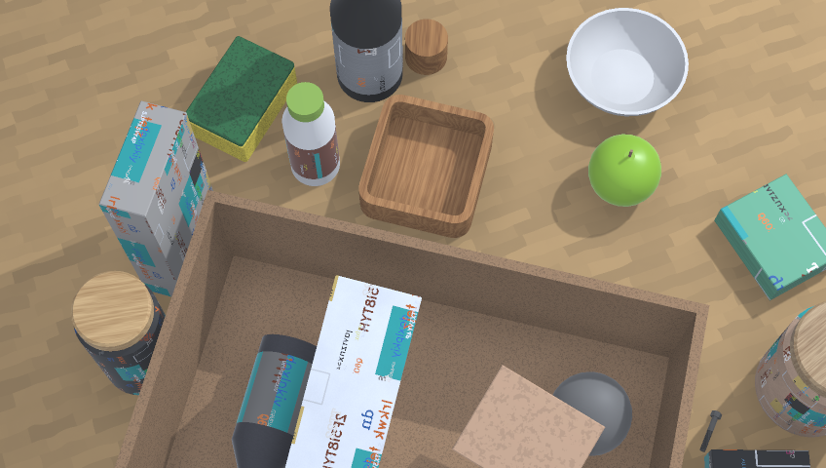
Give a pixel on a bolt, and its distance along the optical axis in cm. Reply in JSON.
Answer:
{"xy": [710, 429], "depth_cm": 108.6}

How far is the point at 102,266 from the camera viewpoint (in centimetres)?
114.7

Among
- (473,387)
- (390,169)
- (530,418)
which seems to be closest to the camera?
(530,418)

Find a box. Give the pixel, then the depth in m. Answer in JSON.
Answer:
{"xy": [775, 236], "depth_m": 1.128}

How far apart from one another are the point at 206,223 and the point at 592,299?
30.8 centimetres

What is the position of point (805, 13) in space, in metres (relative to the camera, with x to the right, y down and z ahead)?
(0.369, -0.208, 1.243)

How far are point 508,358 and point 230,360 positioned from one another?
235 mm

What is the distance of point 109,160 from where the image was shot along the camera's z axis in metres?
1.186

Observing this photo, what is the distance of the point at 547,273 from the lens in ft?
3.336

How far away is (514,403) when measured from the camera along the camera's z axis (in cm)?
97.9

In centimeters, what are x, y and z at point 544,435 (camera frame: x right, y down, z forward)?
(9.7, 14.8, 97.4)

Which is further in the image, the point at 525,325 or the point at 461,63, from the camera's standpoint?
the point at 461,63

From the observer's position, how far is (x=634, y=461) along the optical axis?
108.0cm

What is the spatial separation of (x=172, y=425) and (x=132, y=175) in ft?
0.723

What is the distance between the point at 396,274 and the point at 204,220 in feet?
0.545

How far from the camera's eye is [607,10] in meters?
1.205

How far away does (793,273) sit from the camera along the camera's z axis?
1115 millimetres

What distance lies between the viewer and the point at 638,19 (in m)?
1.210

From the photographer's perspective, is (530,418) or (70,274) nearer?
(530,418)
